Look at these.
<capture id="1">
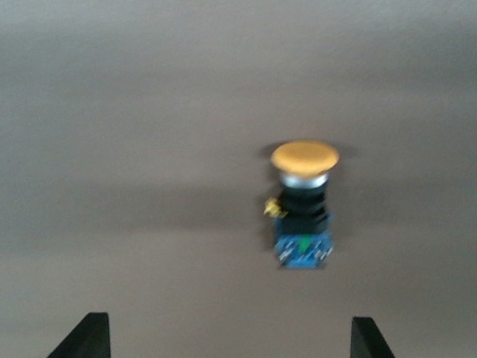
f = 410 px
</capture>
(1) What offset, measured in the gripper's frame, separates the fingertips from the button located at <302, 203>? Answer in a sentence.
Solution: You'd move 3.9 centimetres right, 4.2 centimetres up and 10.0 centimetres forward.
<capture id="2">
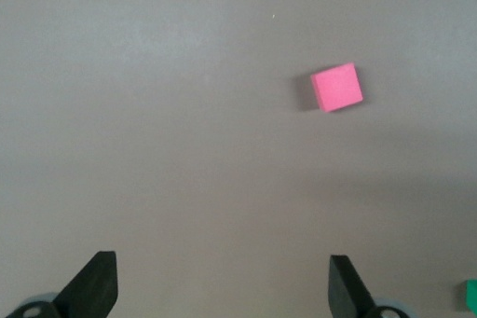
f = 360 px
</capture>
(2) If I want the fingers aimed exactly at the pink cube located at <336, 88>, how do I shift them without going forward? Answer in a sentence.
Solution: Correction is 14.6 centimetres right and 10.4 centimetres up.
